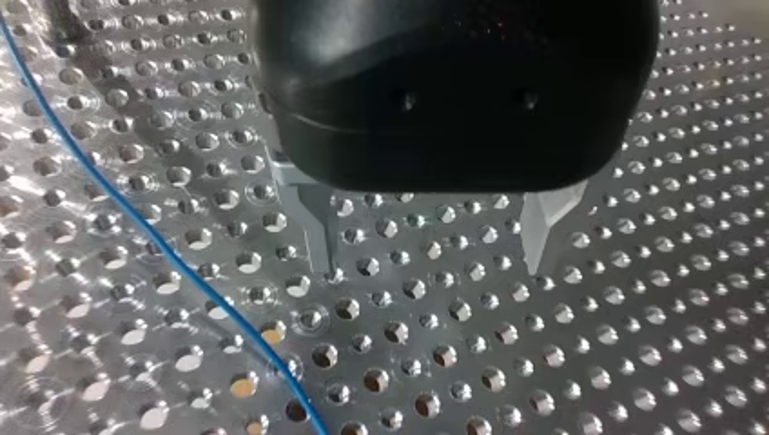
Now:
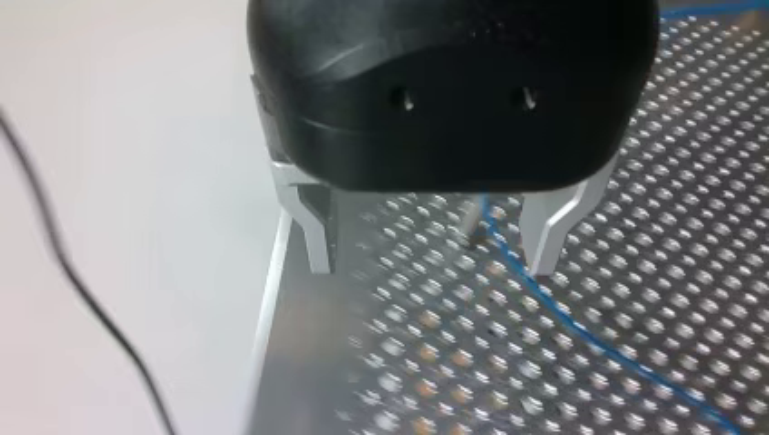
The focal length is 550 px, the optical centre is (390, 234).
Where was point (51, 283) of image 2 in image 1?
out of view
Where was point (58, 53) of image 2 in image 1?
out of view
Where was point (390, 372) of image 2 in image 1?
out of view
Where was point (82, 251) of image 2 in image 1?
out of view
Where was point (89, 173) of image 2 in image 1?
out of view
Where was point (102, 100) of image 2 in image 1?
out of view
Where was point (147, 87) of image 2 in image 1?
out of view
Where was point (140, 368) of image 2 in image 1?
out of view
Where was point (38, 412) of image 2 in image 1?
out of view
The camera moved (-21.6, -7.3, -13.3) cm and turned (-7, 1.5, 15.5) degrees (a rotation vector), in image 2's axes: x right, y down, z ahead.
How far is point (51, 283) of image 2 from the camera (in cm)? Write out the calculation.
In image 1: out of view, so can't triangulate
Depth ≈ 30.5 cm
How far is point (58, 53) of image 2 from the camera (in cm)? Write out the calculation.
In image 1: out of view, so can't triangulate
Depth ≈ 36.9 cm
